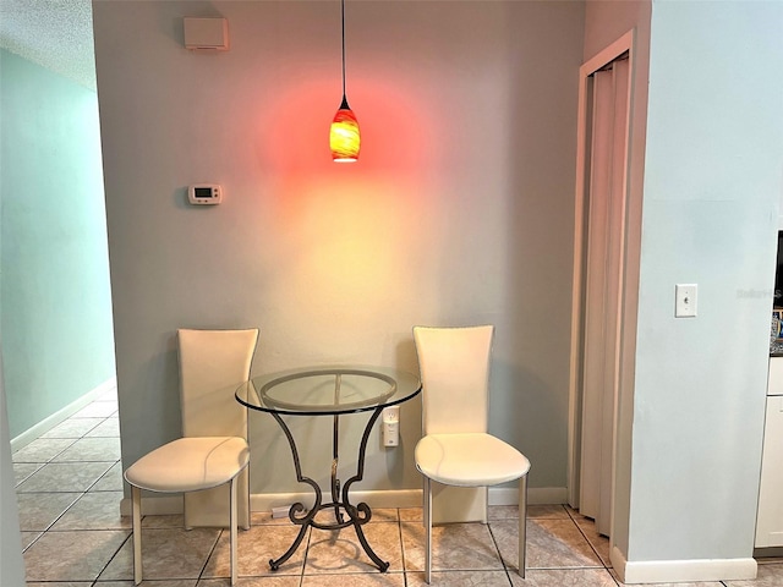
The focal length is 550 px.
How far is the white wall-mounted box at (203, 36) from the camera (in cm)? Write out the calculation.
Edge pixels: (183, 33), (228, 33)
Physical size ~ 19.6 cm
Size in pixels = 228 - 183 = 45 px
Distance from the camera = focal length * physical size / size in pixels = 550 * 19.6 / 45 = 239.6 cm
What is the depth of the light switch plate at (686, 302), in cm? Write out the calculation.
Edge pixels: (686, 283), (685, 317)
Physical size ~ 12.7 cm
Size in pixels = sqrt((686 - 685)**2 + (317 - 283)**2) = 34 px
Distance from the camera = focal length * physical size / size in pixels = 550 * 12.7 / 34 = 205.4 cm
